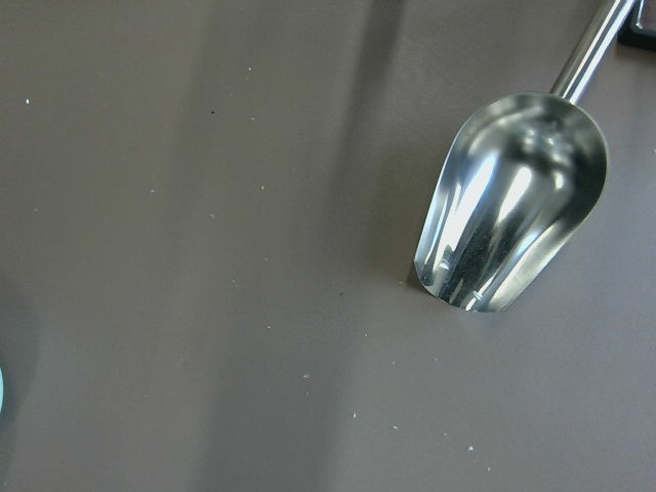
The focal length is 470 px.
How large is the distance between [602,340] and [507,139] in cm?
15.4

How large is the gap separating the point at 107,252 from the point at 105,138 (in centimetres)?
8.9

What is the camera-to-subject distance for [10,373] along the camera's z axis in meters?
0.352

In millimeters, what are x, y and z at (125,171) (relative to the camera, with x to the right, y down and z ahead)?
(-156, -56, 363)

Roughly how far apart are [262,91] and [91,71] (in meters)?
0.139

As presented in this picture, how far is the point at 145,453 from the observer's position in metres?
0.339

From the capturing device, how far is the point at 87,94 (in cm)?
37.2

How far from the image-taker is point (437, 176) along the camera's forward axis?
34.7 centimetres

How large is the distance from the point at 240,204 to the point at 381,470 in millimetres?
215

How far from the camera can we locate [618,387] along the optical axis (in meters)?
0.322

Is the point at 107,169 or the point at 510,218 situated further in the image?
the point at 107,169

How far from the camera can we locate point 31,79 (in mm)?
377

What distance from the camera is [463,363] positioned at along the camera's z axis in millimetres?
331

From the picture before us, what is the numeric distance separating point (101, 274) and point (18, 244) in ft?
0.235

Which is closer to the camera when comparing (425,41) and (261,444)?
(261,444)

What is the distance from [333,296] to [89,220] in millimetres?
195

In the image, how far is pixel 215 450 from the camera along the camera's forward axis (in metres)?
0.336

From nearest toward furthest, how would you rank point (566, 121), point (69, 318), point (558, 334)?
point (566, 121) → point (558, 334) → point (69, 318)

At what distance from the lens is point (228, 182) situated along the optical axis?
0.357 meters

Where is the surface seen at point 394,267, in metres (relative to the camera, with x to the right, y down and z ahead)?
(0.048, 0.016, 0.342)

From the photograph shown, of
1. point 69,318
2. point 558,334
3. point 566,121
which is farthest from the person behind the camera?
point 69,318

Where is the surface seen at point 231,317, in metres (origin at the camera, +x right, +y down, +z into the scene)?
(-0.071, 0.053, 0.346)
